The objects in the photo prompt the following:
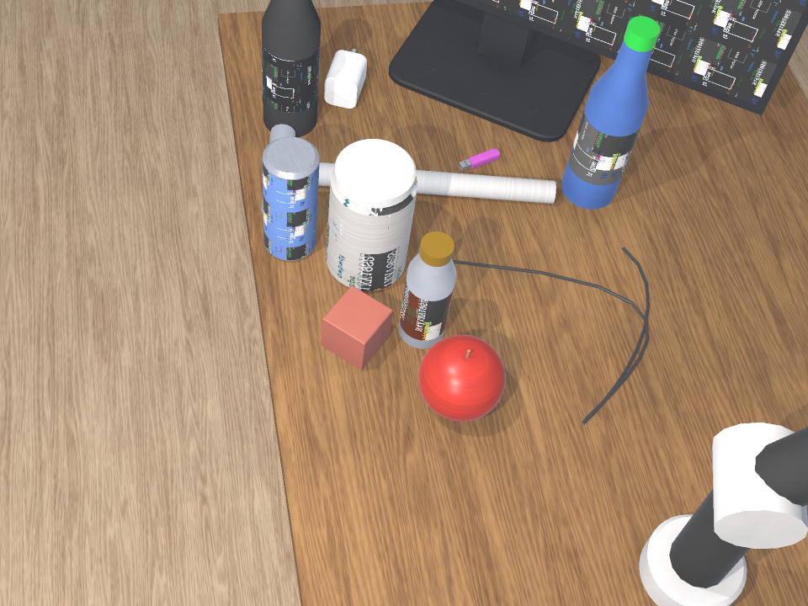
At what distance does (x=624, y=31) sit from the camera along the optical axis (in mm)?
1206

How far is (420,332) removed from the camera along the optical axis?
3.519ft

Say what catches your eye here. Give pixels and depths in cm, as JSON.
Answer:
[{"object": "jar", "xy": [370, 214], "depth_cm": 102.4}]

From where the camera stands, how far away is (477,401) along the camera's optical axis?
1.005m

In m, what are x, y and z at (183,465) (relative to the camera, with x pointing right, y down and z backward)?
(-0.340, 0.250, -1.729)

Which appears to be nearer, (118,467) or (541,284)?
(541,284)

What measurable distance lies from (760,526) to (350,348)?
1.346ft

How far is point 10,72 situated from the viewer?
2.160 metres

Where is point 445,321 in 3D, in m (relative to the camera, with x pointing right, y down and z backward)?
(0.040, 0.018, -1.080)

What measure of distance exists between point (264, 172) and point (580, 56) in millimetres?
480

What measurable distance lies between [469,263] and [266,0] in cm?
137.0

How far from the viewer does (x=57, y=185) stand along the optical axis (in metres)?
2.015

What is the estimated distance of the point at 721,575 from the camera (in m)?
0.926

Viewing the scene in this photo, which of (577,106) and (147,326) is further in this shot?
(147,326)

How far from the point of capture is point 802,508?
0.807m

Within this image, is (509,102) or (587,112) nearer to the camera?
(587,112)

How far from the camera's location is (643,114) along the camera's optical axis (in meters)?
1.113

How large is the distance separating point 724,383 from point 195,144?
1.275 metres
